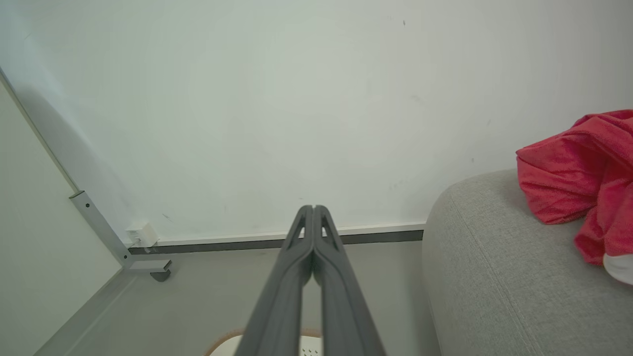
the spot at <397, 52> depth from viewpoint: 0.522 meters.
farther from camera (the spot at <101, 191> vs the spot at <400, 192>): The spot at <101, 191>.
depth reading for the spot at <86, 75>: 0.675 meters.
